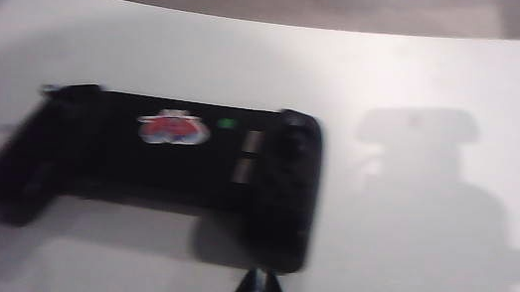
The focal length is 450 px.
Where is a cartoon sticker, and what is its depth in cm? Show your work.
Pixel: (172, 126)
Opposite edges: (142, 126), (206, 127)
Apparent size = sqrt((206 - 142)^2 + (127 - 126)^2) = 64 px
Physical size: about 4.7 cm
Distance = focal length * physical size / apparent size = 450 * 4.7 / 64 = 33.0 cm
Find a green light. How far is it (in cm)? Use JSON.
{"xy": [225, 122], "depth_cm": 33.5}
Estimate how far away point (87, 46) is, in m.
0.444
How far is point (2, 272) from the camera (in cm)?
28.9
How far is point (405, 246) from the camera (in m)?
0.294
